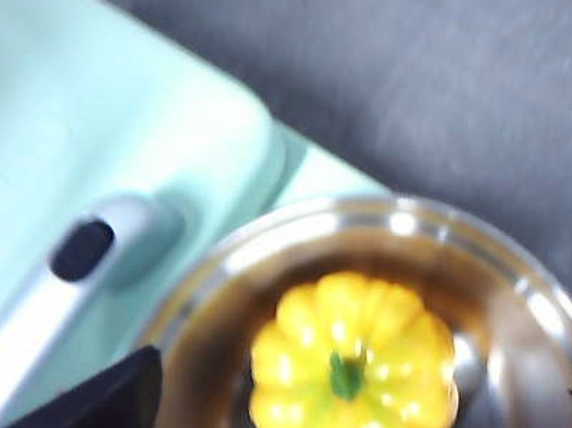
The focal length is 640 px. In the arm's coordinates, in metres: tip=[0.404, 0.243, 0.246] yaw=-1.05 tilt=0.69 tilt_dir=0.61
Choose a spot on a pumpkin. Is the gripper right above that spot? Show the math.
Pumpkin: at (350, 383)
Going straight down, the gripper lands at: (386, 389)
Offset right in the picture ≈ -0.012 m
Offset up in the picture ≈ 0.003 m
Picture right, in the arm's axes = (cos(yaw), sin(yaw)) = (cos(-1.05), sin(-1.05)) = (0.498, -0.867)
Picture up, in the arm's axes = (-sin(yaw), cos(yaw)) = (0.867, 0.498)
Move = offset right × picture right + offset up × picture up = -0.012 × (0.498, -0.867) + 0.003 × (0.867, 0.498) = (-0.003, 0.012) m
Target = tip + move = (0.404, 0.243) + (-0.003, 0.012) = (0.401, 0.255) m
Distance to move = √((-0.003)² + 0.012²) = 0.012 m
Lined up (within 0.02 m)? 0.012 < 0.02, so yes
